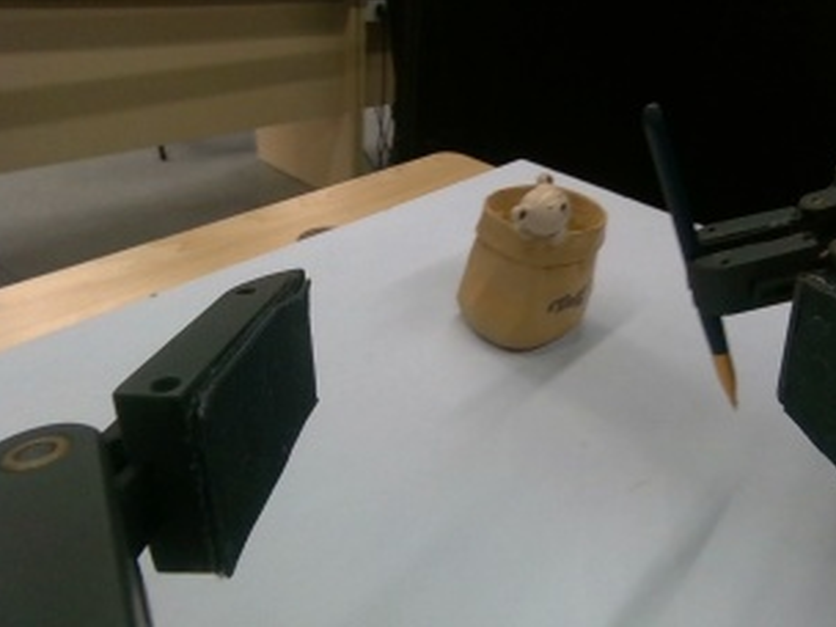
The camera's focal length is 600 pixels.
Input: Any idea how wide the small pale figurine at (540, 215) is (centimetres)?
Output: 2.7 centimetres
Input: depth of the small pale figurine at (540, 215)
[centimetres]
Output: 30.7 centimetres
